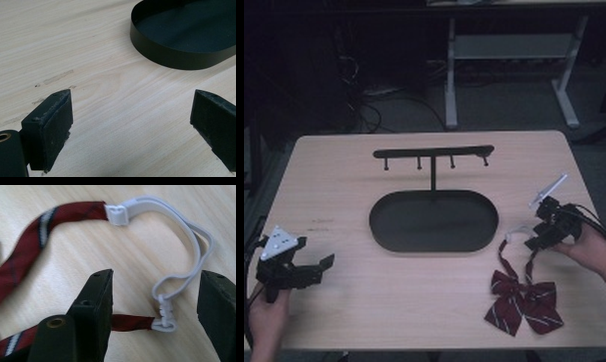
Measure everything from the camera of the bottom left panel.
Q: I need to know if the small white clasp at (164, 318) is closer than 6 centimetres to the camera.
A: Nope.
